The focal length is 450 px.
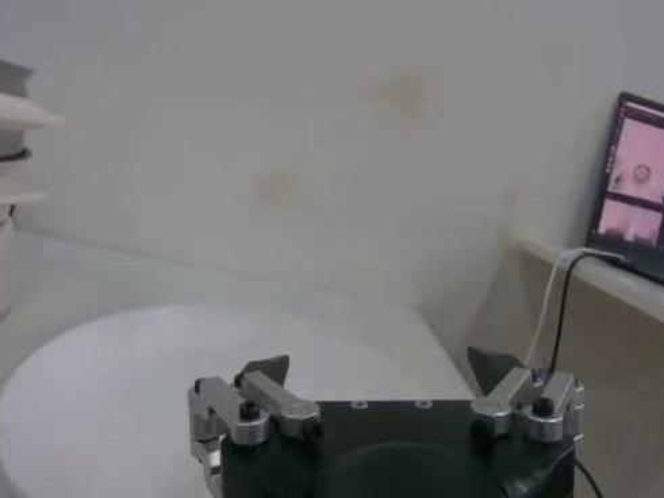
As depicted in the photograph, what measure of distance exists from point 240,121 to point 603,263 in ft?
1.780

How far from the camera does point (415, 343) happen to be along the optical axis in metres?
0.584

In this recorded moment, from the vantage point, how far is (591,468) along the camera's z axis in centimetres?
79.4

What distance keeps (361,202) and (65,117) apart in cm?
42.5

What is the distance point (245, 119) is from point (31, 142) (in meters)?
0.289

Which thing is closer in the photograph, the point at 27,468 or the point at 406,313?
the point at 27,468

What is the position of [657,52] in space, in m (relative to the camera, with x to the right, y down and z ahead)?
(0.514, -0.311, 0.670)

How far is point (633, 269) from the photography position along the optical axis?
1.850 ft

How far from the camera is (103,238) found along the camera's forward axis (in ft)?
2.181

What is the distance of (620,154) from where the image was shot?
0.678m

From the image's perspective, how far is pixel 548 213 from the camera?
2.335 feet

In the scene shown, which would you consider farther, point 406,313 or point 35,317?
point 406,313

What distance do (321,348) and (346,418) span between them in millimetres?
322

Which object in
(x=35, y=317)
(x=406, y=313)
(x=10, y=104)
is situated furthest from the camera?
(x=406, y=313)

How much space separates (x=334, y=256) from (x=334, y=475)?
57.4cm

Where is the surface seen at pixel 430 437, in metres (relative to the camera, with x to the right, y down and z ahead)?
(0.032, 0.061, 0.141)

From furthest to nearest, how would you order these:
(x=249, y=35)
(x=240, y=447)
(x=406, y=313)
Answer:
1. (x=406, y=313)
2. (x=249, y=35)
3. (x=240, y=447)

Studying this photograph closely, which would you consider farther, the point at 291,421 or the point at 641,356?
the point at 641,356

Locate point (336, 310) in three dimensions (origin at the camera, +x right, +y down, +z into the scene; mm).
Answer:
(7, 88, 636)

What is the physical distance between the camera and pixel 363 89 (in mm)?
649

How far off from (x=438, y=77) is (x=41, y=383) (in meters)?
0.602

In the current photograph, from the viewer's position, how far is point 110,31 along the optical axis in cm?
61.4

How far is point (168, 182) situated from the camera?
0.655 meters
